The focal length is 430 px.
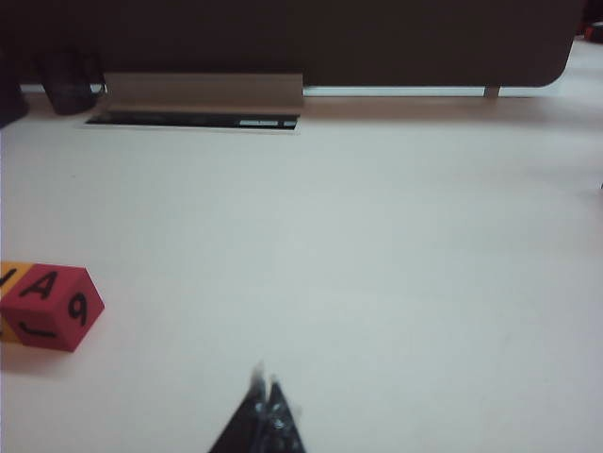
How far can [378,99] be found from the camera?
76.3 cm

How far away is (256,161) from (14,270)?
32.3cm

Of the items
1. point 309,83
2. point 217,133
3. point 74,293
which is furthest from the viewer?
point 309,83

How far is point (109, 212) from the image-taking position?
0.52m

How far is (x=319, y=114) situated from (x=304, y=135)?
0.08 meters

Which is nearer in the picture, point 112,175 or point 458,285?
point 458,285

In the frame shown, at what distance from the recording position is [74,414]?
320 mm

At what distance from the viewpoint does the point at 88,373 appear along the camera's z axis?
0.35 metres

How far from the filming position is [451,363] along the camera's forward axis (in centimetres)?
33.9

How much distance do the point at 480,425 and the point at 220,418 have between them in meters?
0.18

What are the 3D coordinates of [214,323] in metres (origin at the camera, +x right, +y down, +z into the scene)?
(-0.082, 0.087, 0.382)

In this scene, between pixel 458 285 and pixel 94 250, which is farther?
pixel 94 250

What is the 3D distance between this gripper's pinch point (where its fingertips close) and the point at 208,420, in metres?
0.25

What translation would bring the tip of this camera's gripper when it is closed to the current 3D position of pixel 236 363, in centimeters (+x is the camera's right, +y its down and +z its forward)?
(-4.8, 7.5, 25.2)

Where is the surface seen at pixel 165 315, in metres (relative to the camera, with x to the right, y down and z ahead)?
(-0.129, 0.082, 0.391)

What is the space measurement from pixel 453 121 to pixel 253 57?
355mm

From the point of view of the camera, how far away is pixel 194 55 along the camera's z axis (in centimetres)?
76.3

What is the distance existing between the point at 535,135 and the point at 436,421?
0.49m

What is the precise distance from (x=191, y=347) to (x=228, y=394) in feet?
0.19

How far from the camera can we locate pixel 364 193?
1.744 ft

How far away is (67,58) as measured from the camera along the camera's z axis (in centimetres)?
75.9

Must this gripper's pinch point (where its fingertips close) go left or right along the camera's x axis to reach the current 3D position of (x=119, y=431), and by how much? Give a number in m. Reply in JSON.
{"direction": "left", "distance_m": 0.126}

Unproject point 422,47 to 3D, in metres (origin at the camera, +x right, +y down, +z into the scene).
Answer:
(0.187, -0.287, 0.697)

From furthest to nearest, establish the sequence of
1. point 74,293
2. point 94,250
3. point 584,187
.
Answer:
point 584,187
point 94,250
point 74,293

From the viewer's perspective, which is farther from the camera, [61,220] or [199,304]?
[61,220]

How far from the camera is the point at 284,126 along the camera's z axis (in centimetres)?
69.3

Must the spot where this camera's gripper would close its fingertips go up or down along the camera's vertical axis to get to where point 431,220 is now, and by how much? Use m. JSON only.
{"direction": "up", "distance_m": 0.042}
